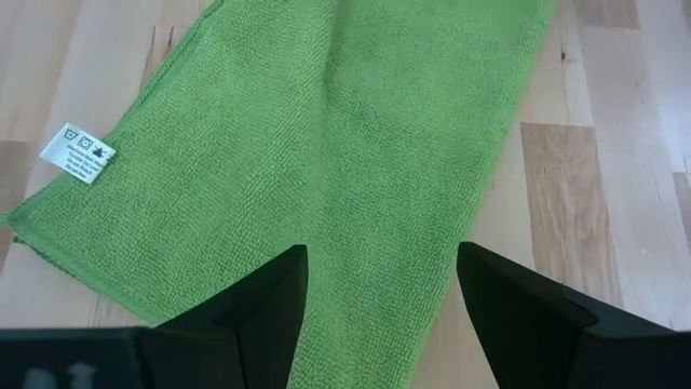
Operator: In this photo, does pixel (202, 158) lie less than 30 centimetres from the point the shot was taken from?
[A] No
[B] Yes
Robot: B
Operator: So how far away from us is pixel (360, 71) in this picture?
[A] 12.3 centimetres
[B] 20.4 centimetres
Robot: B
Operator: Find the real distance, not the image one, between pixel (360, 71) and pixel (479, 29).
[A] 3.1 centimetres
[B] 5.1 centimetres
[C] 8.4 centimetres
Robot: C
Operator: From the camera, how far is pixel (479, 29)?
[A] 10.5 centimetres
[B] 21.9 centimetres
Robot: B
Operator: What's the range from the camera to pixel (427, 296)?
[A] 12.0 centimetres
[B] 17.2 centimetres
Robot: B
Operator: What distance is pixel (624, 175) from the camera at?
[A] 19.9 centimetres
[B] 9.5 centimetres
[C] 4.5 centimetres
[D] 2.2 centimetres
Robot: A
Operator: Need depth of pixel (328, 304) from the camera.
[A] 16.8 centimetres
[B] 4.6 centimetres
[C] 8.8 centimetres
Robot: A
Operator: Check: pixel (32, 56) nearer than 30 centimetres to camera?
[A] No
[B] Yes
Robot: B
